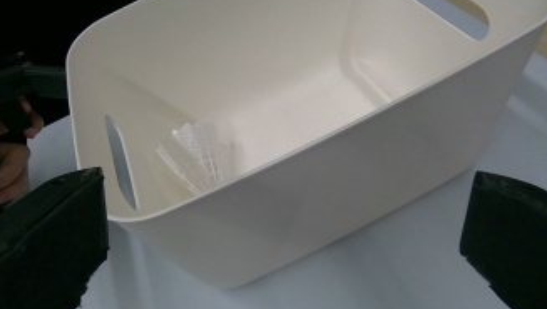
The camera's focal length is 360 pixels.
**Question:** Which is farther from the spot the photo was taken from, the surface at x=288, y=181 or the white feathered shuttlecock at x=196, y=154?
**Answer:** the white feathered shuttlecock at x=196, y=154

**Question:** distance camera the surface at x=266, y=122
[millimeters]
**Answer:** 359 mm

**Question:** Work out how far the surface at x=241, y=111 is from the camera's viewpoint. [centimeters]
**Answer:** 36.5 cm

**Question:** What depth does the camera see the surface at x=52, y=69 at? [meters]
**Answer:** 0.248 m

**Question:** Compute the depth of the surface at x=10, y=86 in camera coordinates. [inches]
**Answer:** 10.0 in

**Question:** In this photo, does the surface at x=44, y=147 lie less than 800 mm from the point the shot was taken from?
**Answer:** yes

